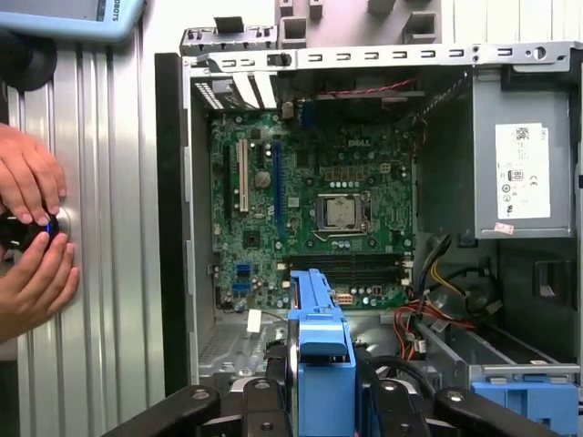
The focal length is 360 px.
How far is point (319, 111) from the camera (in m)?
0.34
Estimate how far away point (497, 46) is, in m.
0.28
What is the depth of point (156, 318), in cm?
46.7
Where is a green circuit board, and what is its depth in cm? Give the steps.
Pixel: (314, 198)
Edges: (212, 211), (412, 211)
Size in pixels = 412 - 212 = 200 px
True size ≈ 24.4 cm
Distance = focal length · true size / size in pixels = 360 · 24.4 / 200 = 43.9 cm
